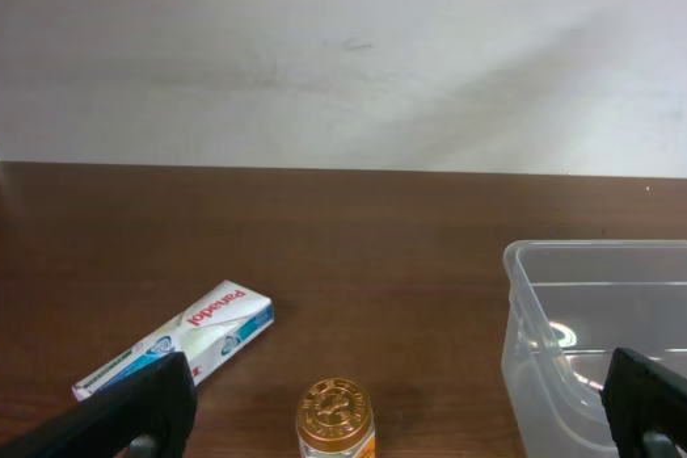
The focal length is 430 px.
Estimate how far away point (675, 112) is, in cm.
61.6
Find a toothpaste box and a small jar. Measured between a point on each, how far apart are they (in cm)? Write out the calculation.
Toothpaste box: at (226, 319), depth ≈ 31.1 cm
Small jar: at (337, 432), depth ≈ 21.5 cm
Gap in the image plane ≈ 10.3 cm
Depth gap = 31.1 − 21.5 = 9.6 cm
Total distance = √(gap in the image plane² + depth gap²) = √(10.3² + 9.6²) = 14.1 cm
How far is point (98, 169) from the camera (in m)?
0.61
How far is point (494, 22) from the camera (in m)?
0.55
